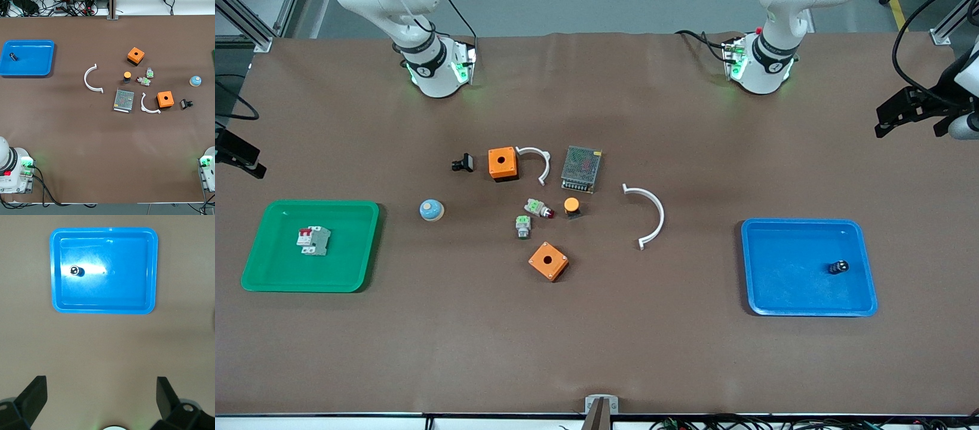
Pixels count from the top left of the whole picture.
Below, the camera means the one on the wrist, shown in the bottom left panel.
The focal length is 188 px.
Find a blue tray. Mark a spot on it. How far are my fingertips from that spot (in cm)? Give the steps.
Where the fingertips would meet: pixel (101, 386), depth ≈ 16.4 cm
Blue tray: pixel (102, 308), depth ≈ 61.7 cm
Forward = object depth − fingertip depth = 61.7 − 16.4 = 45.3 cm
Right of the fingertips ≈ -2.6 cm
Down from the fingertips ≈ -8.7 cm
Distance = √(forward² + right² + down²) = √(45.3² + (-2.6)² + (-8.7)²) = 46.2 cm
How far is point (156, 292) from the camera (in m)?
0.617
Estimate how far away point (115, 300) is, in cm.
62.7
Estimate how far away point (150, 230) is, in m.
0.557
